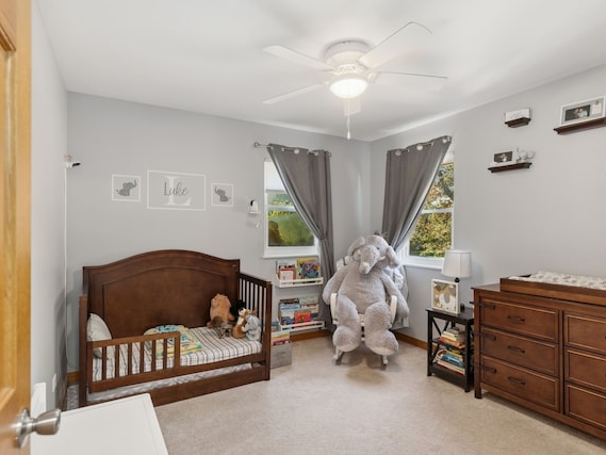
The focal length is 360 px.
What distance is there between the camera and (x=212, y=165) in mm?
3600

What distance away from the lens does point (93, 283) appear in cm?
295

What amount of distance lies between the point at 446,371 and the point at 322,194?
2181mm

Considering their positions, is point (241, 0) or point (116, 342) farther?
point (116, 342)

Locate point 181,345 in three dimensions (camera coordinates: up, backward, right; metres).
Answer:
(-0.95, -2.87, -0.98)

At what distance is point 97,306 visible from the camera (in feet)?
9.69

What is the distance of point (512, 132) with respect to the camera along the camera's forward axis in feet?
10.0

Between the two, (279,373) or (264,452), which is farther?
(279,373)

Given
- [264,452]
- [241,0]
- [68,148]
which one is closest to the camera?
[241,0]

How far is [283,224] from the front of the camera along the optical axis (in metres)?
4.11

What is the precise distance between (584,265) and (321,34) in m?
2.41

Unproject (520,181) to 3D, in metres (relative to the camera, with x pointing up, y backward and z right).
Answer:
(0.38, -3.00, 1.79)

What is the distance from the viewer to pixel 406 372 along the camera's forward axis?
324 centimetres

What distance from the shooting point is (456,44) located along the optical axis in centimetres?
220

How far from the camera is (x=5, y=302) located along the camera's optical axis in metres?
0.68

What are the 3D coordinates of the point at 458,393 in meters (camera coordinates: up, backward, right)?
(-1.29, -2.83, 1.21)

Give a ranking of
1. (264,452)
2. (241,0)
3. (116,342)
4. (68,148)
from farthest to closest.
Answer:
(68,148), (116,342), (264,452), (241,0)

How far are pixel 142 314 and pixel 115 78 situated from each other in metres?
1.96

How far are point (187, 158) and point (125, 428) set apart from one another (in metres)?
2.65

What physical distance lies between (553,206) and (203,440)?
2.97 m

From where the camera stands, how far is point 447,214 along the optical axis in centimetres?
376

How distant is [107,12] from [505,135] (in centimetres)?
305

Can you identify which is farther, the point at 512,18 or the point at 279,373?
the point at 279,373
